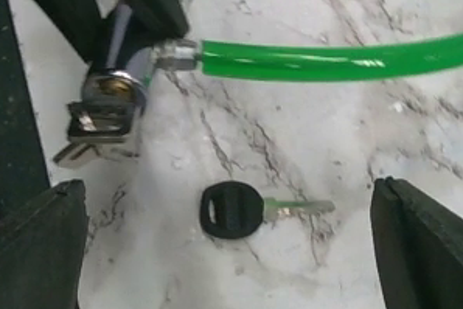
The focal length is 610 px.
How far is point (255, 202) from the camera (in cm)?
28.2
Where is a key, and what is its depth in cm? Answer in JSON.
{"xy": [232, 205], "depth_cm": 27.8}
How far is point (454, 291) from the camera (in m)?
0.095
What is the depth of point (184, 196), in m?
0.282
